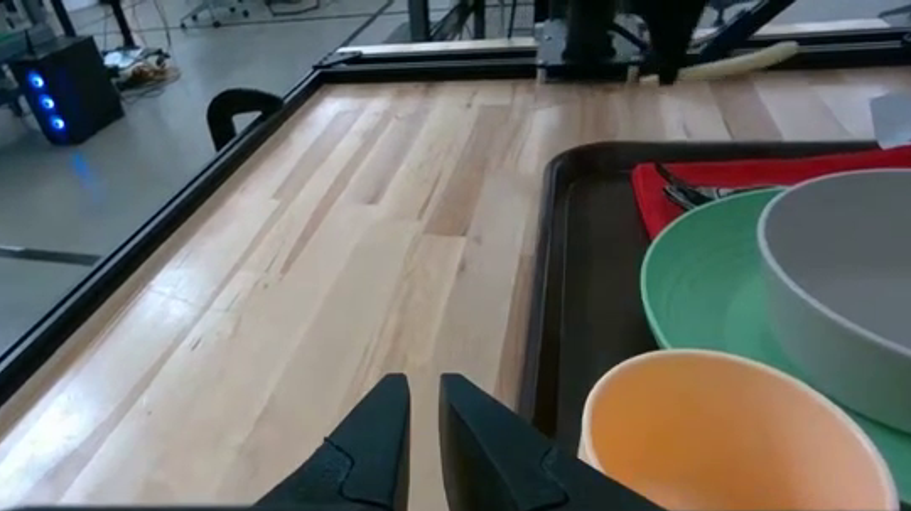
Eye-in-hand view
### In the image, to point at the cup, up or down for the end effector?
Down

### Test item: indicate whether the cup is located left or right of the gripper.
Right

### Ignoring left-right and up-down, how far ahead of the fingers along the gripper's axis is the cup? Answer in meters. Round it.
Around 0.09 metres

